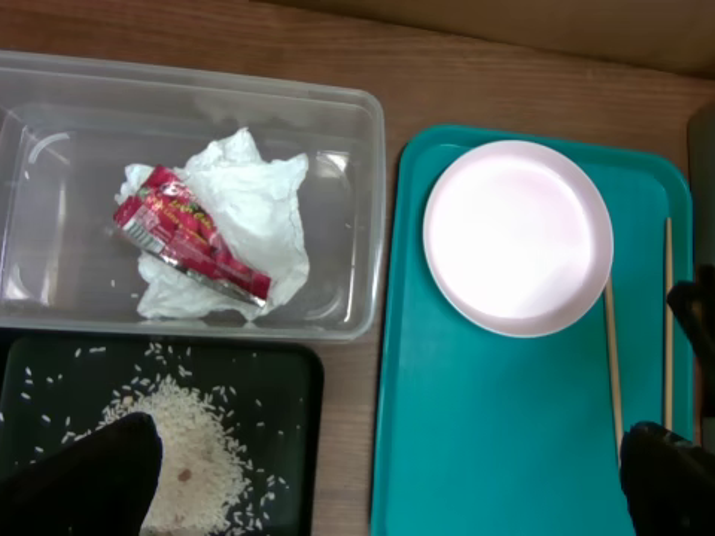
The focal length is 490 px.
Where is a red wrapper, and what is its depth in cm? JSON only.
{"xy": [161, 218], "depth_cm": 37.8}
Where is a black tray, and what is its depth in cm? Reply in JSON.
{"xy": [270, 371], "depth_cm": 42.2}
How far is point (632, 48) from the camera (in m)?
0.494
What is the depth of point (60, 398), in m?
0.395
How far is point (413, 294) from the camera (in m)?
0.452
